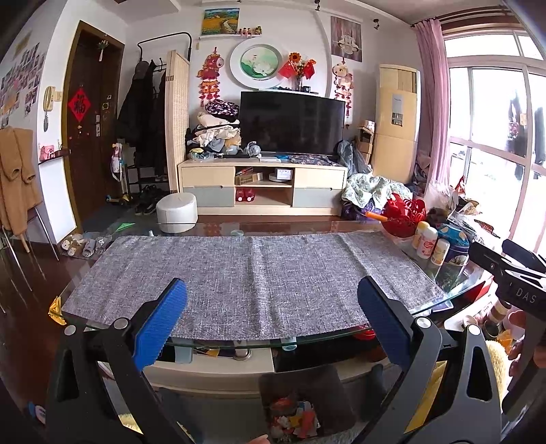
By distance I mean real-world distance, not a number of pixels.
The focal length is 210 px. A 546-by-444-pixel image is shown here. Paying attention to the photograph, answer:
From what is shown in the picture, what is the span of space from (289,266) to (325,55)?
2351 mm

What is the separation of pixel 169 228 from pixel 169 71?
134.7cm

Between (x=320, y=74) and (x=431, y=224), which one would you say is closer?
(x=431, y=224)

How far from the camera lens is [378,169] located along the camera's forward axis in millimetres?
1944

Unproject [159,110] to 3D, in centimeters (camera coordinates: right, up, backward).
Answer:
(-113.5, 108.9, -165.7)

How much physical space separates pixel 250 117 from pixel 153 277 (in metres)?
1.789

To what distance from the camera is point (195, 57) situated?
5.288ft

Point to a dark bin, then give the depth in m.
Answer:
(297, 386), 0.367 m

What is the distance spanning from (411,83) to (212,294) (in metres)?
2.374

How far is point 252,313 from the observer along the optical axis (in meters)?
0.393

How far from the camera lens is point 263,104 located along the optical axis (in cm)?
182.0

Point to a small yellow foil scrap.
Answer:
(56,311)

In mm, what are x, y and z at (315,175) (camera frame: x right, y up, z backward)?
(357, 380, -1749)

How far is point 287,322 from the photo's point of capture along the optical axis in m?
0.378

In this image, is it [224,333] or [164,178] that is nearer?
[224,333]

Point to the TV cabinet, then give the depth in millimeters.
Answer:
[263,184], 1791 millimeters

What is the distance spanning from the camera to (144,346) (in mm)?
62

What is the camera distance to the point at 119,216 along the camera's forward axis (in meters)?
1.669

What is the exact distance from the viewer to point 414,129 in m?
1.605

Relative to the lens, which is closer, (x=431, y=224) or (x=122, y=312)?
(x=122, y=312)

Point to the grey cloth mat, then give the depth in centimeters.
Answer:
[253,273], 51.4 centimeters

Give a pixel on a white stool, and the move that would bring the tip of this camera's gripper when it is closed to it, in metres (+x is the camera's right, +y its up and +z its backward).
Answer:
[176,212], offset (-0.650, 0.085, -1.171)
